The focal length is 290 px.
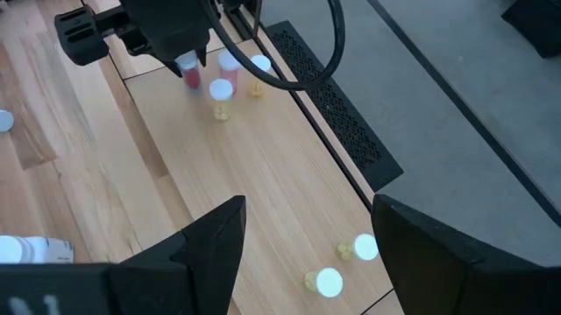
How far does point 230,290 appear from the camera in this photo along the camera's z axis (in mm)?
86

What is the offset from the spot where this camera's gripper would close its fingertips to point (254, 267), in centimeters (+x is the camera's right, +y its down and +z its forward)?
(-4.6, 10.4, 21.4)

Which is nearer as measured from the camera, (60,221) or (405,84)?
(60,221)

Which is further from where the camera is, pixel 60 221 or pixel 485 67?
pixel 485 67

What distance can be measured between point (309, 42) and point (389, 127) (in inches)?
25.87

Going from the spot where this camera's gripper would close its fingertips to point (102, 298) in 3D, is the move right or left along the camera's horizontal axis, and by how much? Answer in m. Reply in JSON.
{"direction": "left", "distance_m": 0.035}

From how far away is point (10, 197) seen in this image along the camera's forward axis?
1.124 feet

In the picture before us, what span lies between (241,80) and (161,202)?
201 mm

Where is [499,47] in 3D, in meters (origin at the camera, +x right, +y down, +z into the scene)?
(1.438, -0.753, 1.901)

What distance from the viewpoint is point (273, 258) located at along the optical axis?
12.99 inches

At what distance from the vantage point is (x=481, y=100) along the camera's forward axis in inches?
66.41

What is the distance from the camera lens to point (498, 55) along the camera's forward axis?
186.9 cm

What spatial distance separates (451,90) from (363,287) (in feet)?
5.584

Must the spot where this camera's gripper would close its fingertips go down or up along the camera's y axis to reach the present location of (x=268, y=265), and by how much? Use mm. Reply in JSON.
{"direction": "down", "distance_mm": 104}

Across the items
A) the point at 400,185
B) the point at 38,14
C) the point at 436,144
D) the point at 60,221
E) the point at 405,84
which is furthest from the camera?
the point at 405,84

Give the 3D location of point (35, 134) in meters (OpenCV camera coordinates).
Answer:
(-0.333, -0.033, 0.375)

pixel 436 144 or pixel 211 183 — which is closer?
pixel 211 183

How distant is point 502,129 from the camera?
1.629 metres

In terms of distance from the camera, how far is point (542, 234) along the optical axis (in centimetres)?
141.4

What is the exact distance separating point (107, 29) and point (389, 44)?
1.777 metres

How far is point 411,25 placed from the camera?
1830mm

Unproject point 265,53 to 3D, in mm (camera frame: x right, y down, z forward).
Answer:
(-33, -170, 460)

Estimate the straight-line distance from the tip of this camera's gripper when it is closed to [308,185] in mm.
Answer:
262

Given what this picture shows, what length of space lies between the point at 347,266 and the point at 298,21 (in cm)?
163.3

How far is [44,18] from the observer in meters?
0.442

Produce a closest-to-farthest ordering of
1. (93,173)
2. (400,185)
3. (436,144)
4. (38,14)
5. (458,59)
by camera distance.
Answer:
1. (93,173)
2. (38,14)
3. (400,185)
4. (436,144)
5. (458,59)

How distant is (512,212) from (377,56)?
3.590 ft
